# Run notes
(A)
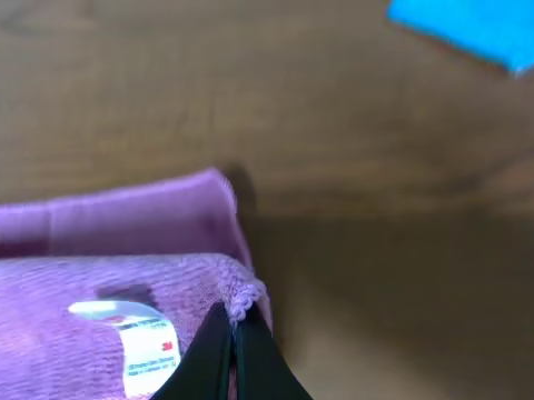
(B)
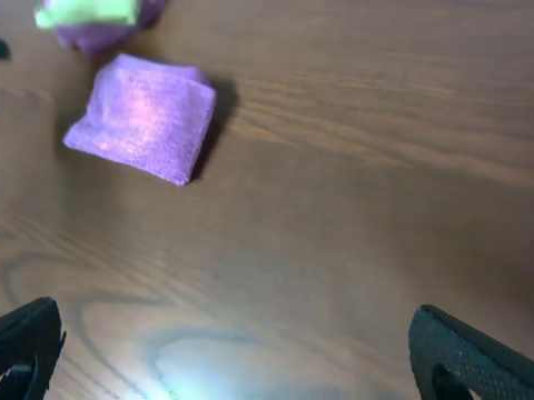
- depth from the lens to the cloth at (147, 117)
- 346 millimetres
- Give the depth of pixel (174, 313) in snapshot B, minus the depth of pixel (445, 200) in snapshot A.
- 82 millimetres
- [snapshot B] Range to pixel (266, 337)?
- 290 millimetres
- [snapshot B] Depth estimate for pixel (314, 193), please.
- 332 millimetres
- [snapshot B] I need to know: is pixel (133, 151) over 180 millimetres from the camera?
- yes
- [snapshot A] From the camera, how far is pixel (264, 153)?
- 256 millimetres
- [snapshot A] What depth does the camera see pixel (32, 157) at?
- 273 millimetres
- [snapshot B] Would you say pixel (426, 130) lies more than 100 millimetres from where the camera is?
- yes
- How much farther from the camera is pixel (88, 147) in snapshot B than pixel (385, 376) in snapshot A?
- 154 millimetres
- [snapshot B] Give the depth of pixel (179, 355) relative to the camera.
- 298 millimetres
